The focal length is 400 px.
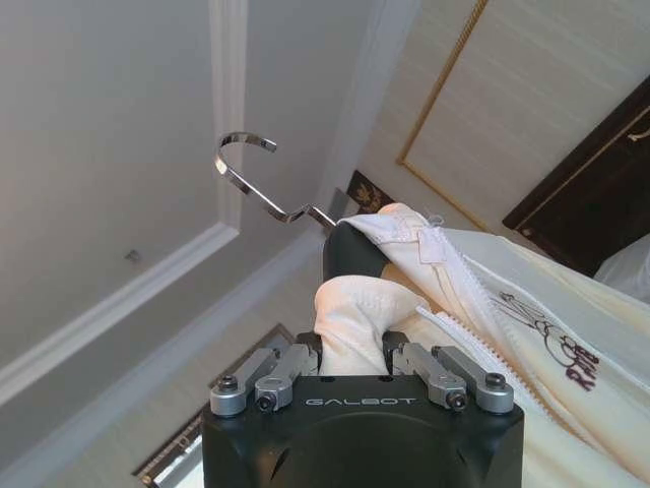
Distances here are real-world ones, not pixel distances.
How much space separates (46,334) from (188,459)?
141.0 cm

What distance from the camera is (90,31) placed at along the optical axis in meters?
1.289

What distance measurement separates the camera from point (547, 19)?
69.27 inches

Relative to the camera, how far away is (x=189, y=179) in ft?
7.379

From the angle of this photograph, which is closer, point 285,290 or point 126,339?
point 126,339

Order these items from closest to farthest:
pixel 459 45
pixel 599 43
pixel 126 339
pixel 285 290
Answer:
pixel 599 43 < pixel 459 45 < pixel 126 339 < pixel 285 290

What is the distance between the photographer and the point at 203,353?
339.6 centimetres

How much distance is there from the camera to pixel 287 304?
12.374 ft

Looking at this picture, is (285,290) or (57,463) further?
(285,290)

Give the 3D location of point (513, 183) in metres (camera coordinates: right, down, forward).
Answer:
(1.078, -0.383, 2.321)

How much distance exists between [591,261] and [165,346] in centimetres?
312.4

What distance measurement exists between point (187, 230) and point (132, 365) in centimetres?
130.0

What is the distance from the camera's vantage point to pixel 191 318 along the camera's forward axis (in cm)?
337.0

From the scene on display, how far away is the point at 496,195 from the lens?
96.45 inches

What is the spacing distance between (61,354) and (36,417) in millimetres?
596

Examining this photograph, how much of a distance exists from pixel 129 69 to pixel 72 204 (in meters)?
0.650

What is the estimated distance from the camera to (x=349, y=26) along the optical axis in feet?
7.186

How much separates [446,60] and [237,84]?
3.743ft

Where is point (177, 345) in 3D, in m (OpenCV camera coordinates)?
(-1.277, 0.811, 3.383)

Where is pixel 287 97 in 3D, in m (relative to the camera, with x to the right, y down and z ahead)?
(-0.222, -0.845, 2.216)

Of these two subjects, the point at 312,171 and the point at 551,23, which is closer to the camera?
the point at 551,23

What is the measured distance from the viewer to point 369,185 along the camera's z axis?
123.99 inches

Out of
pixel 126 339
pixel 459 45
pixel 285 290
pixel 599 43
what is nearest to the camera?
pixel 599 43
